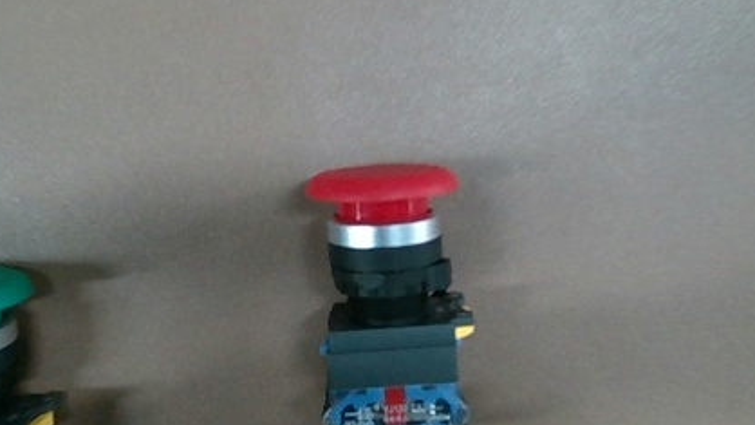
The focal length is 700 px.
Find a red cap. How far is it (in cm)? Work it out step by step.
Location: (369, 194)
Edge pixels: (311, 198), (454, 190)
Size in the image = √((454 - 311)² + (198 - 190)²) = 143 px
Actual size ≈ 3.6 cm
Distance from the camera = focal length × actual size / size in the image = 700 × 3.6 / 143 = 17.6 cm
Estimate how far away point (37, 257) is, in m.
0.20
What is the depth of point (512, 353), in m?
0.20
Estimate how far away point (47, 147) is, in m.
0.20
